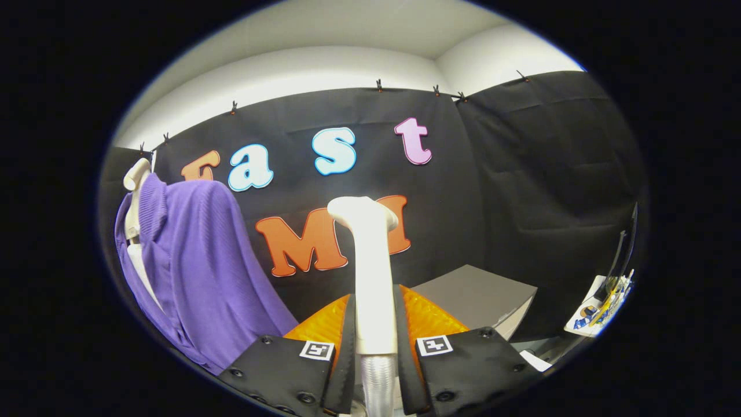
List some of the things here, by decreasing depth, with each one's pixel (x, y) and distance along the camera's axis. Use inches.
black curtain: [443, 219], 38.8 in
orange letter: [397, 242], 36.3 in
pink letter: [411, 132], 36.1 in
light blue letter: [334, 145], 32.0 in
orange letter: [318, 235], 31.9 in
light blue letter: [250, 162], 27.9 in
gray box: [477, 297], 17.2 in

